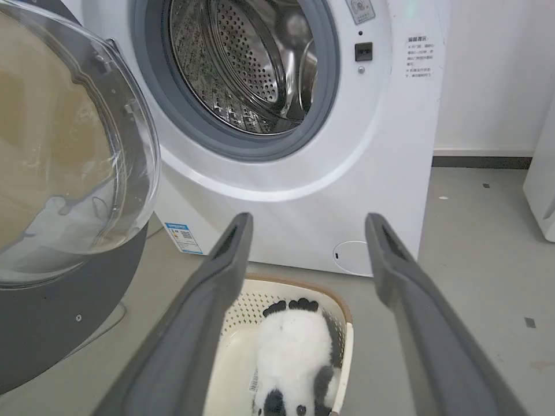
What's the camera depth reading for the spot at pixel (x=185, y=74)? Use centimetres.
58.4

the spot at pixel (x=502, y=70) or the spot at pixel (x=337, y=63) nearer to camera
spot at pixel (x=337, y=63)

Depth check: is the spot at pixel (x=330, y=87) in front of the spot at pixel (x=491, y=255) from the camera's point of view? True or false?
True.

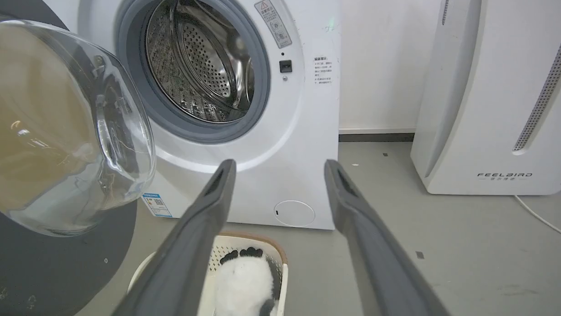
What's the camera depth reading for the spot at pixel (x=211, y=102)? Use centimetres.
82.0

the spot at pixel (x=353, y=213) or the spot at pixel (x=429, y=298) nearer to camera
spot at pixel (x=429, y=298)

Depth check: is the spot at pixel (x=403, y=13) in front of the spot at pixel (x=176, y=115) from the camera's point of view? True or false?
False.

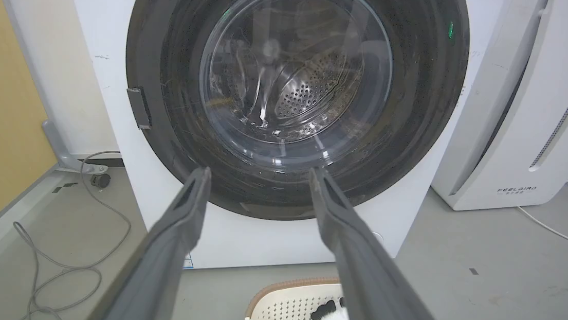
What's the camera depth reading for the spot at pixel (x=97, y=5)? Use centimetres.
31.0

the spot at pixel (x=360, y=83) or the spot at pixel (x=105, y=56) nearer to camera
spot at pixel (x=105, y=56)

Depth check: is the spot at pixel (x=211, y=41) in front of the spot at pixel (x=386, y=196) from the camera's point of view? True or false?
True.

